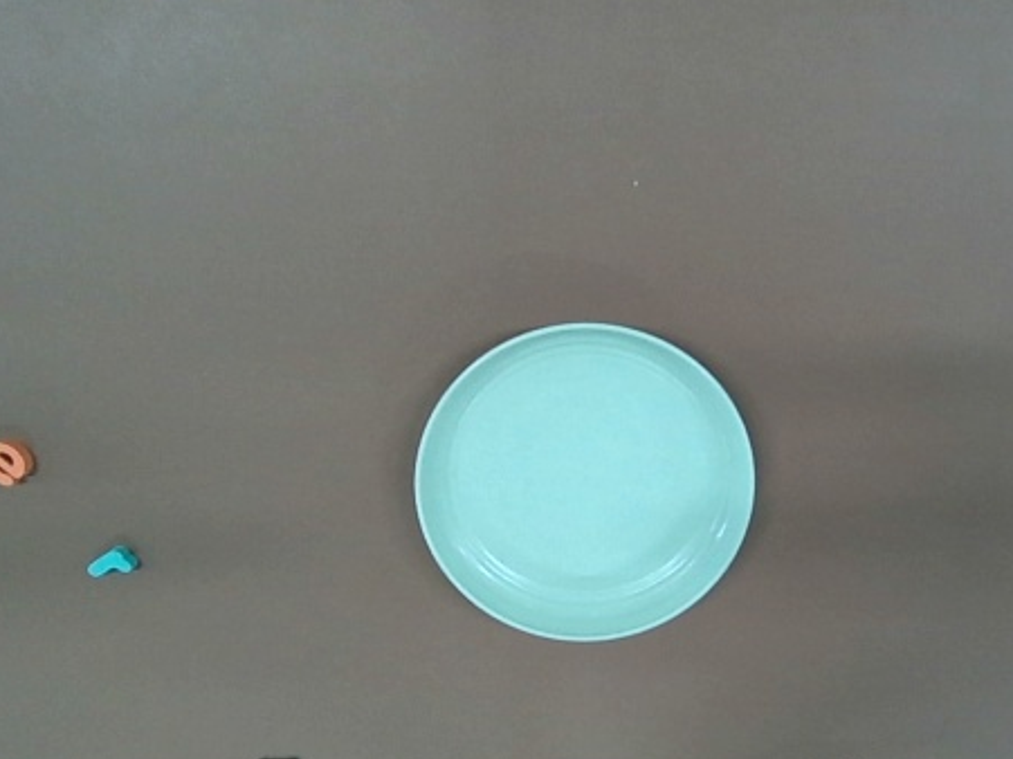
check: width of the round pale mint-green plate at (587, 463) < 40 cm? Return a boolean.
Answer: True
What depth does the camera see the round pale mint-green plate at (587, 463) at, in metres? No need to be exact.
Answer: 0.53 m
